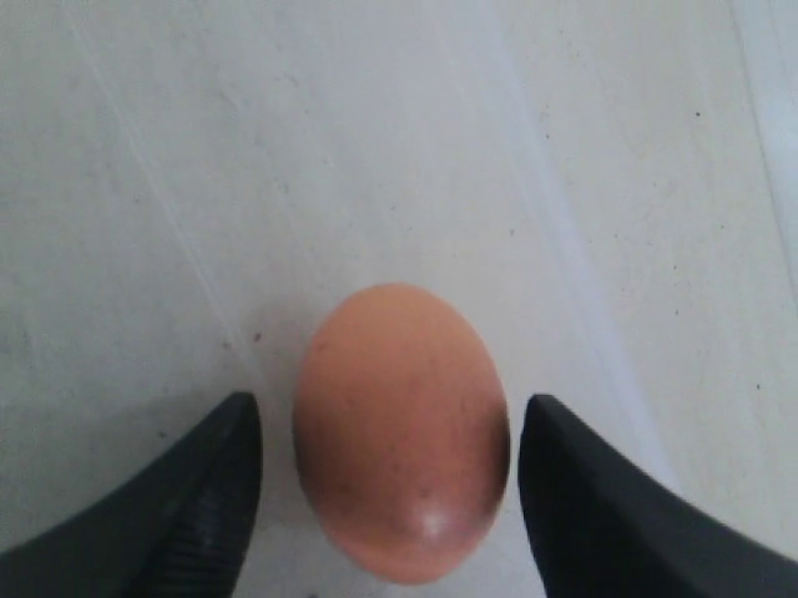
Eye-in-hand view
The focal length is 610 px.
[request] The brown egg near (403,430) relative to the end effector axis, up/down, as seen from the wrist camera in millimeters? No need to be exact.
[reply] 13 up
